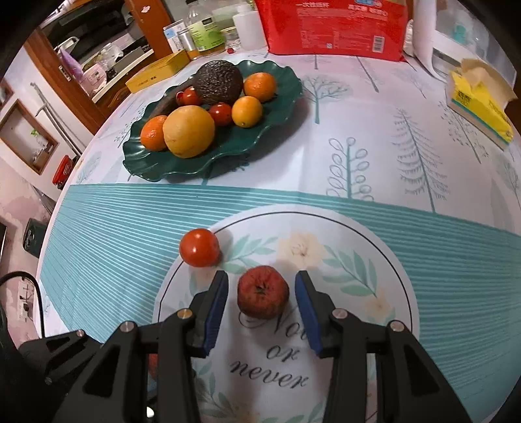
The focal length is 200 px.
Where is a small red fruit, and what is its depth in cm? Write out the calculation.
Location: (263, 291)
Edges: (237, 292), (288, 292)
Size in the image = 288 - 237 = 51 px
True size ≈ 2.9 cm
Distance from the camera = focal length · true size / size in the image = 200 · 2.9 / 51 = 11.4 cm
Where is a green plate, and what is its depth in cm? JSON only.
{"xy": [232, 140], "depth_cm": 18.5}
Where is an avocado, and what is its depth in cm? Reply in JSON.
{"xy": [218, 81], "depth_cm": 17.3}
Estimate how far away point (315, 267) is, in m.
0.13
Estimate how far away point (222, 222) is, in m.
0.16
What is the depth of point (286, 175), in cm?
16.2
